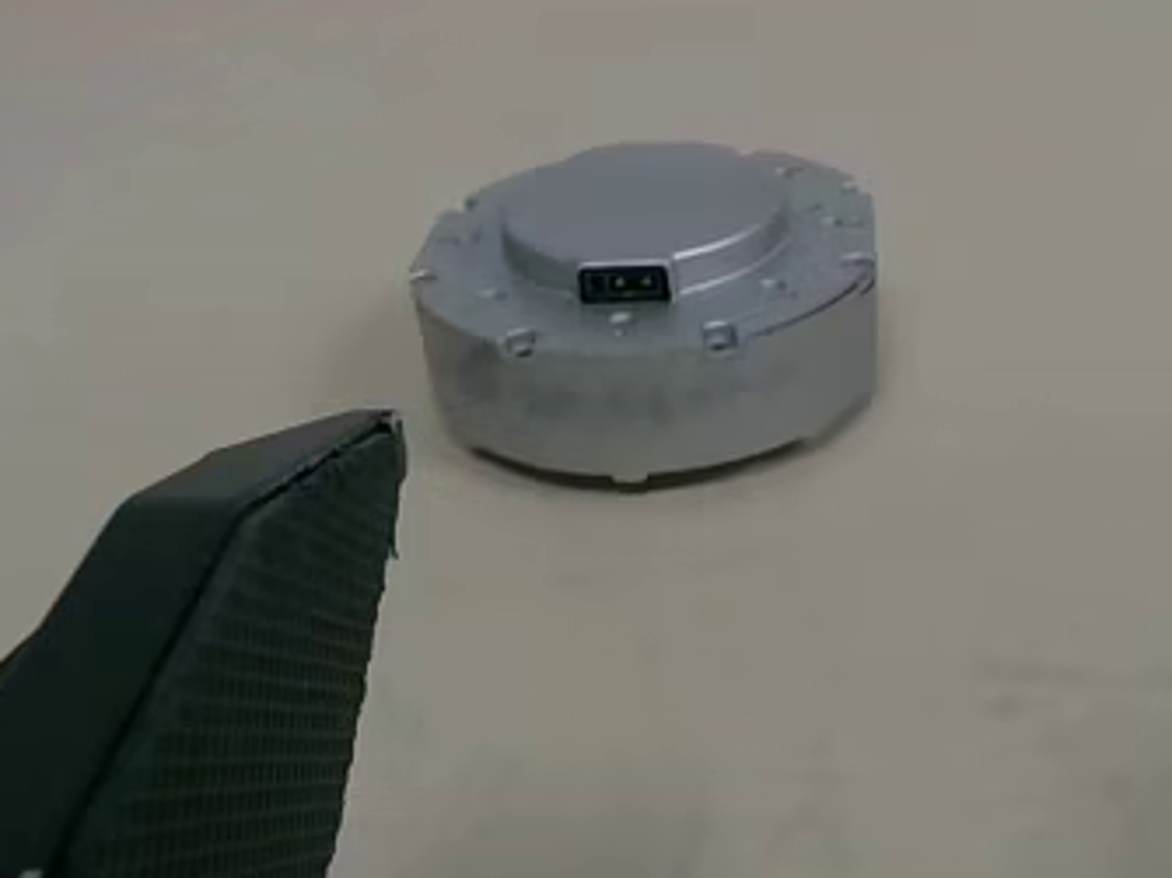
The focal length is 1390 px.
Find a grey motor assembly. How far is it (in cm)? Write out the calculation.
Position in the image: (638, 309)
Edge pixels: (429, 353), (875, 264)
Apparent size = sqrt((875 - 429)^2 + (353 - 264)^2) = 455 px
Real size: about 8.0 cm
Depth = focal length * real size / apparent size = 1390 * 8.0 / 455 = 24.4 cm
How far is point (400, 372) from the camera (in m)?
0.28
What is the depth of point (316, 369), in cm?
28.1
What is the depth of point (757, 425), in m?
0.23
